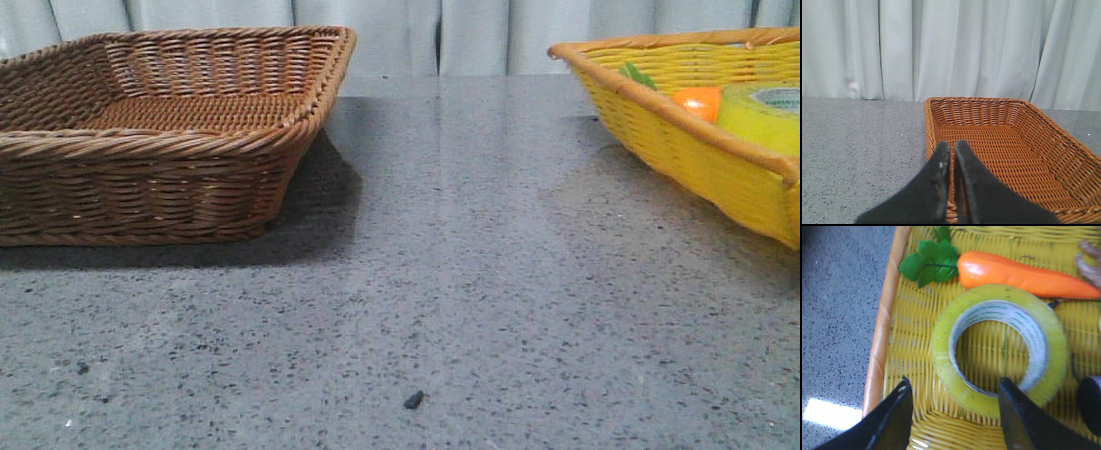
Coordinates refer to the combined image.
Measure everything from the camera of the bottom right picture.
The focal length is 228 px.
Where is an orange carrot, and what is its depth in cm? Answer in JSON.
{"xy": [1026, 275], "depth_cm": 23.1}
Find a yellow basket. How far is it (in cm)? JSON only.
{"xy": [890, 319], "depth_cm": 20.1}
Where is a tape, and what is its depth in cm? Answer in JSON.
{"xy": [998, 349], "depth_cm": 24.2}
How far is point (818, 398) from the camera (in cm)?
24.7
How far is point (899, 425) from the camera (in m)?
0.09
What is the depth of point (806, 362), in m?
0.26
